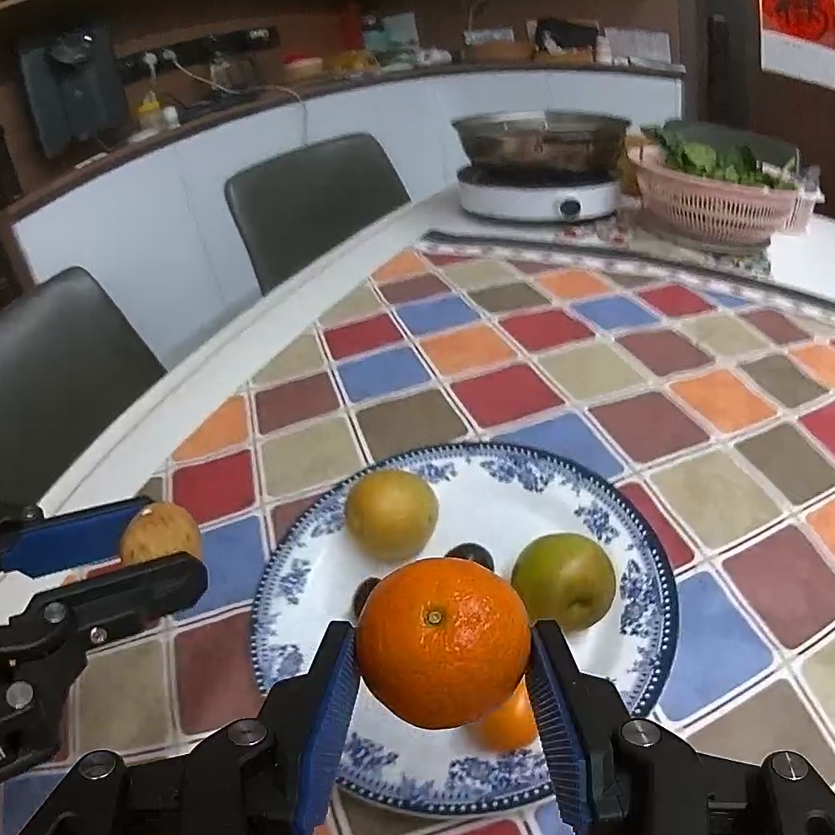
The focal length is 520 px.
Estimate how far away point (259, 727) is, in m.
0.079
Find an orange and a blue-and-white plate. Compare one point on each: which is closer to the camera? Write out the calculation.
Orange: pixel (441, 638), depth ~ 10.5 cm
Blue-and-white plate: pixel (502, 494), depth ~ 30.7 cm
Comparison: 10.5 < 30.7
Closer to the camera: orange
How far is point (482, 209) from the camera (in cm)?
64.8
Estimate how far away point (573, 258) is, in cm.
55.5
